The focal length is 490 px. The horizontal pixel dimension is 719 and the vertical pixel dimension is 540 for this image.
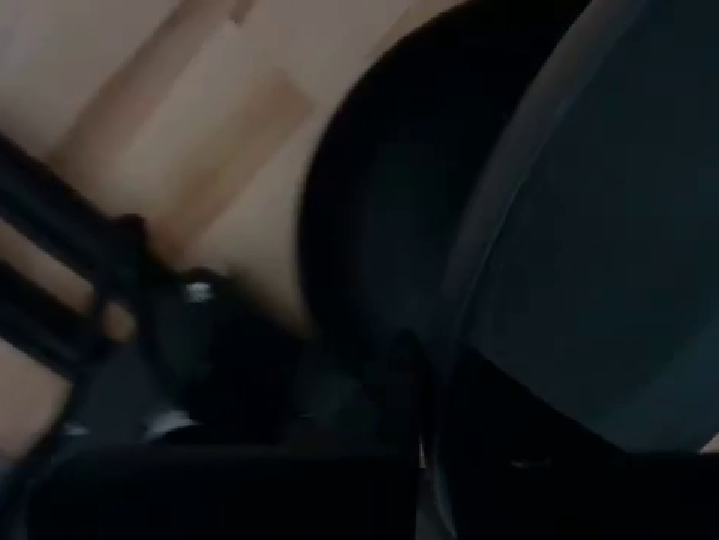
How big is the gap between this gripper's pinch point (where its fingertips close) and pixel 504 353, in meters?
0.02

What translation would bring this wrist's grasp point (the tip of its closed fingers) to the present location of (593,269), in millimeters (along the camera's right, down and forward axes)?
(43, -20, 12)

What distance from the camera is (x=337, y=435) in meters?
0.06

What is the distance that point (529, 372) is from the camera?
0.417 ft

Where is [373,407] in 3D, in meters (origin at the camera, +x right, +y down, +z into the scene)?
(0.002, 0.020, 0.069)

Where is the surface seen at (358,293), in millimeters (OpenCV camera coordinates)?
(0, 10, 201)

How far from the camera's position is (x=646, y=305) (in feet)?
0.44

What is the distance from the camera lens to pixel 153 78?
0.623 ft

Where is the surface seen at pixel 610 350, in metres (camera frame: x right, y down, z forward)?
(0.073, 0.023, 0.137)

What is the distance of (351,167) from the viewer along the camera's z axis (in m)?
0.18

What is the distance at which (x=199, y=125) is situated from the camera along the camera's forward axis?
0.20 meters

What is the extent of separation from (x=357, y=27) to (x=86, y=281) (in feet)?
0.50

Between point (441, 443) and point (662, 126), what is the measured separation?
0.285 feet

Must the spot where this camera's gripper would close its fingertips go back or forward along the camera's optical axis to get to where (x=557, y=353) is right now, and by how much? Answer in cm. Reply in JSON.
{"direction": "forward", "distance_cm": 2.0}

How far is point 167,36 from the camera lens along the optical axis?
0.18 meters

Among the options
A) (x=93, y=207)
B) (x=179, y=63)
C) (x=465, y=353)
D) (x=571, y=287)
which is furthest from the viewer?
(x=93, y=207)

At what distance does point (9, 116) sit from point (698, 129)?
0.24 metres

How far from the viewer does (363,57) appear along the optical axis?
184mm

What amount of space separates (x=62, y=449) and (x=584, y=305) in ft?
0.81

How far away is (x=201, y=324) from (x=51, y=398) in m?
0.09

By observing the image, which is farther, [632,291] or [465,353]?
[632,291]

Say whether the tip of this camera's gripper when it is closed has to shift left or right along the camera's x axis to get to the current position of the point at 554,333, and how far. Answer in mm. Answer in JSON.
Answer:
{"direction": "right", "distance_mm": 35}

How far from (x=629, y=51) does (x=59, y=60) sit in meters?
0.20

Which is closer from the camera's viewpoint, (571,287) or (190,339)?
(571,287)

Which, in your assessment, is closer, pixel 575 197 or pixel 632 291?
pixel 575 197

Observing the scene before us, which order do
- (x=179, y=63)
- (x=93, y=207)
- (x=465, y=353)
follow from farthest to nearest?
(x=93, y=207), (x=179, y=63), (x=465, y=353)

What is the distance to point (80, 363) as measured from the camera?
0.728 feet
